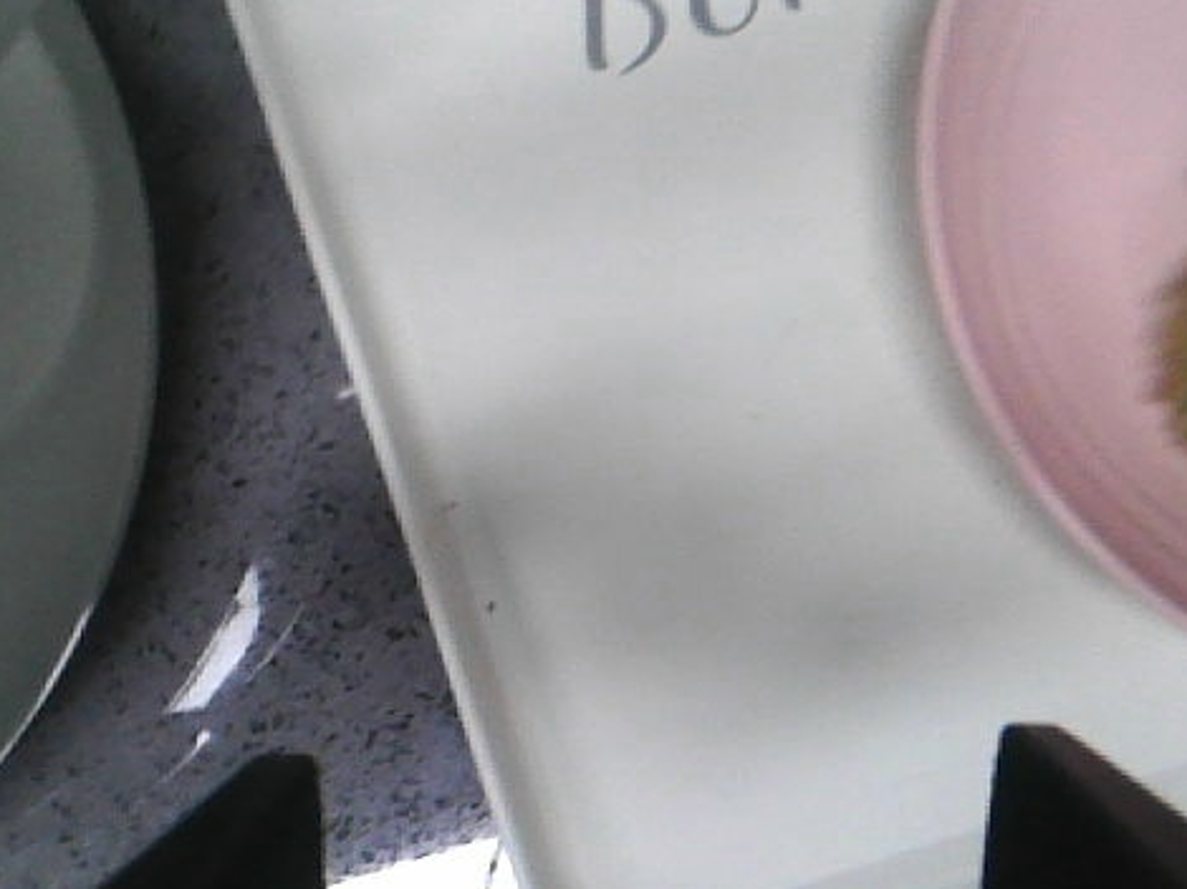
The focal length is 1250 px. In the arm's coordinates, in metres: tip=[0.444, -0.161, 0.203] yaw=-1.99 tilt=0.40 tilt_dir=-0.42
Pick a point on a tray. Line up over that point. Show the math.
Tray: at (753, 592)
Where the gripper would land: (632, 673)
Gap right in the image ≈ 0.023 m
Gap up in the image ≈ 0.017 m
Image right, in the arm's axes = (cos(yaw), sin(yaw)) = (cos(-1.99), sin(-1.99)) = (-0.407, -0.913)
Image up, in the arm's axes = (-sin(yaw), cos(yaw)) = (0.913, -0.407)
Move = gap right × image right + gap up × image up = 0.023 × (-0.407, -0.913) + 0.017 × (0.913, -0.407) = (0.006, -0.028) m
Goal = tip + move = (0.444, -0.161) + (0.006, -0.028) = (0.450, -0.189) m
Distance to move = √(0.006² + (-0.028)²) = 0.029 m
Lined up to begin with (within 0.02 m)? 0.029 ≥ 0.02, so no
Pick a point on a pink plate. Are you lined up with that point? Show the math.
Pink plate: at (1094, 82)
Where the gripper would land: (632, 673)
Gap right in the image ≈ 0.090 m
Gap up in the image ≈ 0.119 m
Image right, in the arm's axes = (cos(yaw), sin(yaw)) = (cos(-1.99), sin(-1.99)) = (-0.407, -0.913)
Image up, in the arm's axes = (-sin(yaw), cos(yaw)) = (0.913, -0.407)
Move = gap right × image right + gap up × image up = 0.090 × (-0.407, -0.913) + 0.119 × (0.913, -0.407) = (0.072, -0.131) m
Goal = tip + move = (0.444, -0.161) + (0.072, -0.131) = (0.516, -0.292) m
Distance to move = √(0.072² + (-0.131)²) = 0.149 m
Lined up (within 0.02 m)? 0.149 ≥ 0.02, so no
